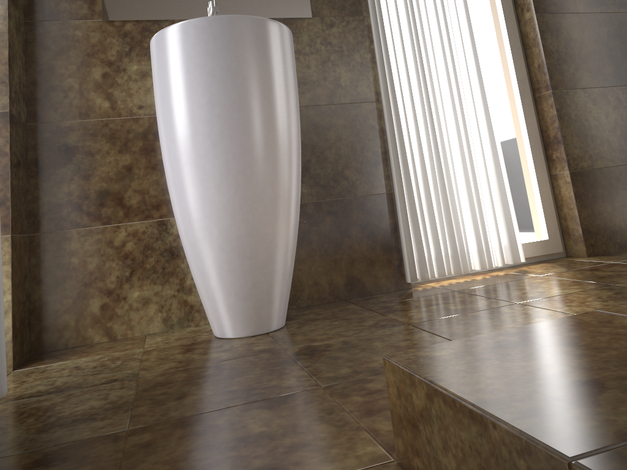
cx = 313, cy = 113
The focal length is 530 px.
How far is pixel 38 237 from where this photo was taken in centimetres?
167

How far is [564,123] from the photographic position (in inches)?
90.3

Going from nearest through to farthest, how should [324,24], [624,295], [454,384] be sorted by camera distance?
[454,384] → [624,295] → [324,24]

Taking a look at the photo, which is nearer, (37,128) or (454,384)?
(454,384)

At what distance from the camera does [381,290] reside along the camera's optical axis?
6.31 ft

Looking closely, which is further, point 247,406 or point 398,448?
point 247,406

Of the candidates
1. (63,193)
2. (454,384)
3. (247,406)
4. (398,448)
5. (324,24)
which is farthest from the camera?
(324,24)

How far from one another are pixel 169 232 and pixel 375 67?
993 mm

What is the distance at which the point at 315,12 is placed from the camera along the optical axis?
6.87ft

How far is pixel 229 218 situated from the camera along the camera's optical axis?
145 cm

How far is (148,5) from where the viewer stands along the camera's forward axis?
6.28 feet

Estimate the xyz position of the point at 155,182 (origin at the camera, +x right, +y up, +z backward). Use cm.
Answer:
(-54, -23, -180)

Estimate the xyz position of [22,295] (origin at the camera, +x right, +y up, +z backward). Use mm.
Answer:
(-853, -534, -1553)

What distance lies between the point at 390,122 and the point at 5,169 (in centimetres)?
128

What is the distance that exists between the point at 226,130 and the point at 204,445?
824mm

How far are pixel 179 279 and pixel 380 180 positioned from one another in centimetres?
80

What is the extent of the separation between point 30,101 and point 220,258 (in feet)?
2.82

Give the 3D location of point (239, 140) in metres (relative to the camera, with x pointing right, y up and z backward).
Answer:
(-0.21, -0.07, -1.46)

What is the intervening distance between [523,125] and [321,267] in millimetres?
1149

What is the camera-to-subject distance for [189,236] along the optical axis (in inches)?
58.9

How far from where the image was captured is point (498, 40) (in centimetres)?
265

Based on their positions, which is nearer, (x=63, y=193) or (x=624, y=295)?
(x=624, y=295)

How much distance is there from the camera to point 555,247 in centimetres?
227
